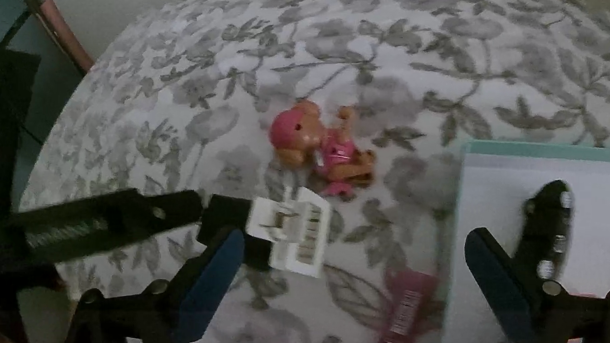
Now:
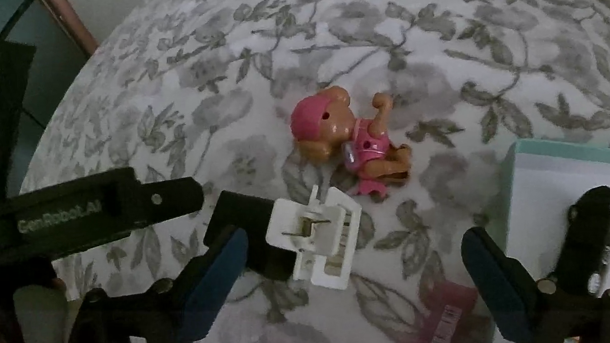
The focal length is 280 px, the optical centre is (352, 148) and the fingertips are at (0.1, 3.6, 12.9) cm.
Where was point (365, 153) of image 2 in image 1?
[332, 158]
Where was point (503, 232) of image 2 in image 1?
[454, 225]
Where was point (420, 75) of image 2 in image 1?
[386, 87]
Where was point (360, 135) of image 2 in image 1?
[328, 143]
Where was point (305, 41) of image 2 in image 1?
[285, 59]
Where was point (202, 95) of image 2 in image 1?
[194, 111]
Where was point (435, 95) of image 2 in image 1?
[400, 105]
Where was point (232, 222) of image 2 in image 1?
[224, 223]
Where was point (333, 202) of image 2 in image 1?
[304, 200]
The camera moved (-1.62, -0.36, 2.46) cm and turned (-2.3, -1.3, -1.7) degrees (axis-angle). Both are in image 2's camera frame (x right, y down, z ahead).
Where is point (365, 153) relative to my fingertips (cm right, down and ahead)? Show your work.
In image 1: (332, 158)
Lens distortion: small
Without the rotation = (332, 158) rotated by (2.3, 1.3, 1.7) degrees = (338, 146)
Parallax in x = 338 - 365 = -27 px
Pixels from centre = 338 - 352 = -14 px
Depth = (focal length * move right - pixels from centre * move ahead) / parallax = (280 * (-1.62) - (-14) * 2.46) / (-27) = (-453.6 - (-34.44)) / (-27) = -419.16 / (-27) = 15.5 cm
Right of the camera = (x - centre x) * depth / focal length = (365 - 352) * 15.5 / 280 = 0.7 cm
Down from the camera = (y - centre y) * depth / focal length = (153 - 148) * 15.5 / 280 = 0.3 cm
From the fingertips = (right, down, depth) - fingertips = (0.7, 0.3, 15.5) - (0.1, 3.6, 12.9) = (0.6, -3.3, 2.6) cm
Would the fingertips close on that exact spot? no
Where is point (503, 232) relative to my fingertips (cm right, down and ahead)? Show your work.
In image 1: (454, 225)
Lens distortion: too large to triangulate
Depth by eye ≈ 12.4 cm
Right of the camera ≈ 7.8 cm
Down from the camera ≈ 4.3 cm
From the fingertips = (right, down, depth) - fingertips = (7.8, 4.3, 12.4) - (0.1, 3.6, 12.9) = (7.7, 0.7, -0.5) cm
Would the fingertips close on that exact spot? no
